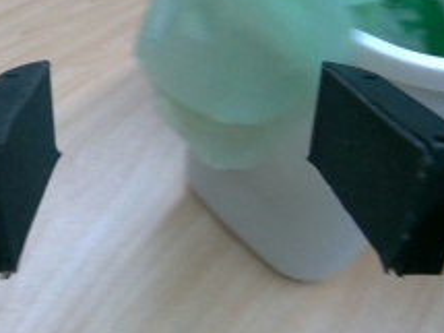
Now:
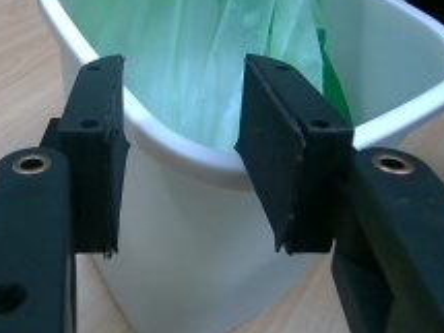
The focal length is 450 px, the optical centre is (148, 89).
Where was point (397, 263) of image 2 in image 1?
on the gripper
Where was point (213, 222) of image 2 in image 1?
out of view
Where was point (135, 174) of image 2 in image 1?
hidden
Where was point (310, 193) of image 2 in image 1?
on the gripper
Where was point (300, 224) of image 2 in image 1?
on the gripper
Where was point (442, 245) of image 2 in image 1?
on the gripper
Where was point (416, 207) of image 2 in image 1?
on the gripper
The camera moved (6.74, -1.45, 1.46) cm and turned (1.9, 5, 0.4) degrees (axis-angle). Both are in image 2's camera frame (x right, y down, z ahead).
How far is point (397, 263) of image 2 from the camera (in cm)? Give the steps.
In image 1: it moves with the camera, so can't triangulate
Depth by eye ≈ 5.7 cm
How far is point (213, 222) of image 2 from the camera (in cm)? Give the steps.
In image 1: out of view, so can't triangulate
Depth by eye ≈ 12.2 cm
